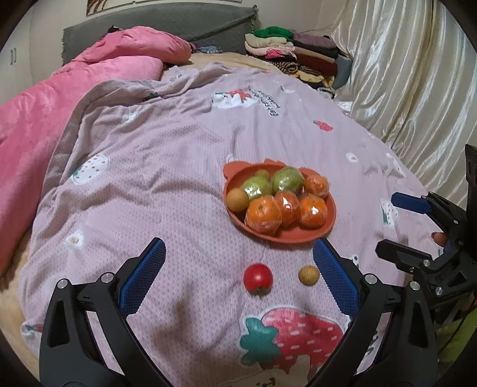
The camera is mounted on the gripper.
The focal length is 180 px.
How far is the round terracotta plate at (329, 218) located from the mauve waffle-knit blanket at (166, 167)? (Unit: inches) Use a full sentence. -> The segment joining the round terracotta plate at (329, 218) and the mauve waffle-knit blanket at (166, 167) has a length of 9 inches.
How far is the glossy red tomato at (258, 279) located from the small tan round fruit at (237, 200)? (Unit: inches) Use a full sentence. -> The segment joining the glossy red tomato at (258, 279) and the small tan round fruit at (237, 200) has a length of 3 inches.
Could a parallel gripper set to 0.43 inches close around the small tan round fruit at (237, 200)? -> No.
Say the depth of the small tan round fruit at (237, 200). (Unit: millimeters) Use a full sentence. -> Relative to the camera, the small tan round fruit at (237, 200) sits at a depth of 195 millimeters.
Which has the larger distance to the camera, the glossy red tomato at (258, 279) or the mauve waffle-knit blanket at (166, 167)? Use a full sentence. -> Measured from the camera, the farther of the glossy red tomato at (258, 279) and the mauve waffle-knit blanket at (166, 167) is the mauve waffle-knit blanket.
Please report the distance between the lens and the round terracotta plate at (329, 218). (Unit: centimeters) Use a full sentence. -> The z-distance from the camera to the round terracotta plate at (329, 218) is 23 centimeters.
